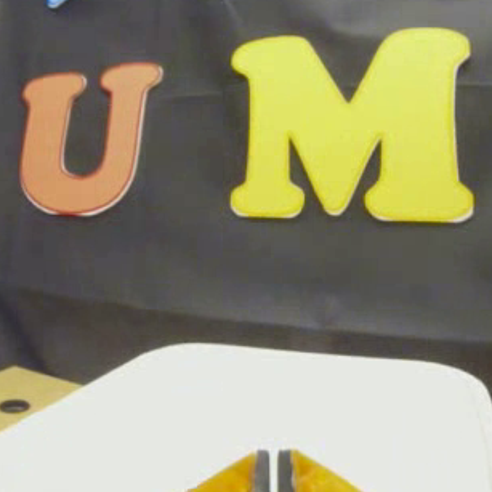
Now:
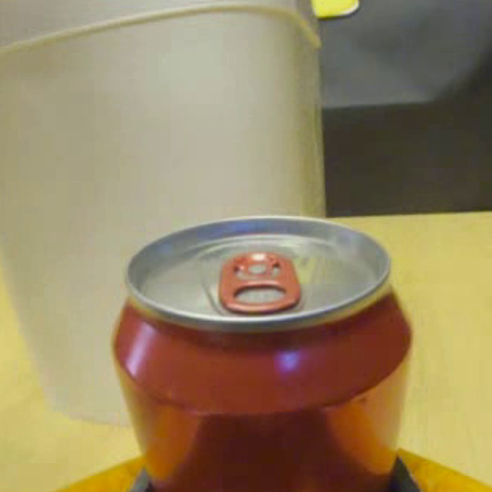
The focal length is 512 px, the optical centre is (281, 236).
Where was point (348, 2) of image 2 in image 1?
[462, 207]
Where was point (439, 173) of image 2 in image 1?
out of view
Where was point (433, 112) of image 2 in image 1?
out of view
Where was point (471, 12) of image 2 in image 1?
out of view
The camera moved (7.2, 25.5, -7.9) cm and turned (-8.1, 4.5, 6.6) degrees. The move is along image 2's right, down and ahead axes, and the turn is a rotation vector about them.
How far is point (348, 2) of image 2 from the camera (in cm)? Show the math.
Match in image 1: (462, 207)
Lens distortion: too large to triangulate
Estimated depth ≈ 72.5 cm
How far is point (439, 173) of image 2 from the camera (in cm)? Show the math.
Match in image 1: out of view, so can't triangulate
Estimated depth ≈ 76.2 cm
